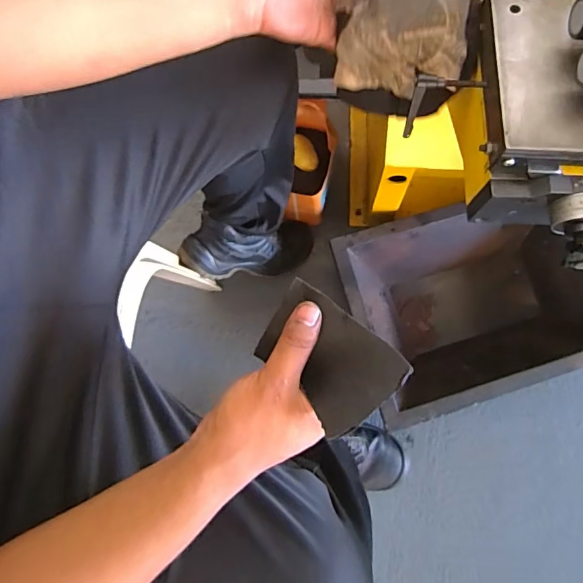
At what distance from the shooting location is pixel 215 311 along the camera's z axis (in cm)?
101.0

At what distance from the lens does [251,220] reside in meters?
0.796

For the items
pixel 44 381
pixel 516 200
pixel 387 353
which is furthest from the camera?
pixel 44 381

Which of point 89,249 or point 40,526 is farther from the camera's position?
point 89,249

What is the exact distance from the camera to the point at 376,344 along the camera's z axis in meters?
0.326

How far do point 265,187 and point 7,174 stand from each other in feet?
1.323

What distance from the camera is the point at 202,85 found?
41.8 centimetres

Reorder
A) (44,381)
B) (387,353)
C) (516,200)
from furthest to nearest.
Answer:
(44,381) > (516,200) > (387,353)

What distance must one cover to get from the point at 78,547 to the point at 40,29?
340 mm

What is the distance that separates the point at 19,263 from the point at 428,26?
1.279 ft

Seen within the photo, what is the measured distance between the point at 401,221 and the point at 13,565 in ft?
2.355

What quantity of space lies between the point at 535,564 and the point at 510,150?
0.867m

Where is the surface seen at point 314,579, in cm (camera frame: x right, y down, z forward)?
(2.1, 20.7, 38.5)

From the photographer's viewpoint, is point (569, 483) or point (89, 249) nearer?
point (89, 249)

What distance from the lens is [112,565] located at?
0.329 meters

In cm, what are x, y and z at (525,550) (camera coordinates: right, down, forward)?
(43.2, 45.9, 89.7)

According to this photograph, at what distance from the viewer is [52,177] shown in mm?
402

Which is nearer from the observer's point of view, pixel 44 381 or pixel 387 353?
pixel 387 353

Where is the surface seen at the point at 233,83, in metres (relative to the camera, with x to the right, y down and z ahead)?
(-0.055, -0.205, 0.435)

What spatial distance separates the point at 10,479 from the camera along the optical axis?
0.381 meters

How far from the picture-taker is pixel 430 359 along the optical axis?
0.922 meters

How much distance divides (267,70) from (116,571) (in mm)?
416

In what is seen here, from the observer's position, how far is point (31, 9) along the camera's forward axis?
0.305 metres
